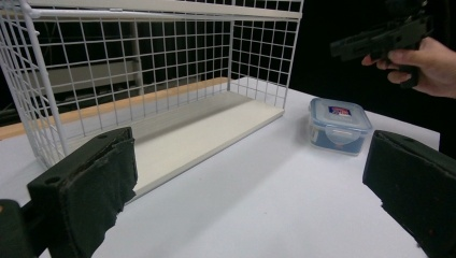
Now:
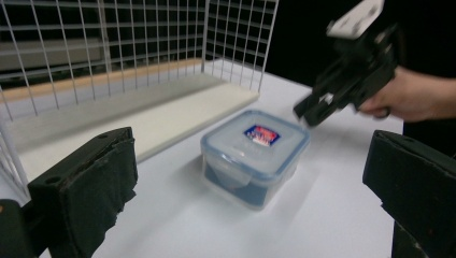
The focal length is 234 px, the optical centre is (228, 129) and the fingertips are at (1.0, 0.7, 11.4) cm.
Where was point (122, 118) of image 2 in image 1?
[156, 137]
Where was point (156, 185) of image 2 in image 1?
[187, 199]
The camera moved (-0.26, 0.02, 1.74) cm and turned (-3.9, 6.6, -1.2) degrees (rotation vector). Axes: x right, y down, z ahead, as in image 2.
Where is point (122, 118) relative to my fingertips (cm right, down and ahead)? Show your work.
Match in image 1: (156, 137)
Lens distortion: small
Corrected for the turn = (156, 137) rotated by (3.9, -6.6, 1.2) degrees = (125, 119)
Parallax in x = 125 - 122 = 3 px, too small to triangulate
Depth ~ 32.7 cm
Right of the camera = (x - centre x) * depth / focal length = (122 - 228) * 32.7 / 234 = -14.8 cm
Down from the camera = (y - centre y) * depth / focal length = (118 - 129) * 32.7 / 234 = -1.5 cm
Offset = (right, down, depth) - fingertips = (-14.8, -1.5, 32.7) - (1.0, 0.7, 11.4) = (-15.8, -2.2, 21.3) cm
Between the fingers? no
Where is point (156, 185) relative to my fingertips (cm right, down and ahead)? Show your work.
Match in image 1: (187, 199)
Lens distortion: small
Corrected for the turn = (187, 199) rotated by (3.9, -6.6, 1.2) degrees = (158, 182)
Parallax in y = 182 - 185 = -3 px, too small to triangulate
Depth ~ 25.0 cm
Right of the camera = (x - centre x) * depth / focal length = (156 - 228) * 25.0 / 234 = -7.7 cm
Down from the camera = (y - centre y) * depth / focal length = (185 - 129) * 25.0 / 234 = 6.0 cm
Offset = (right, down, depth) - fingertips = (-7.7, 6.0, 25.0) - (1.0, 0.7, 11.4) = (-8.7, 5.3, 13.6) cm
Between the fingers? no
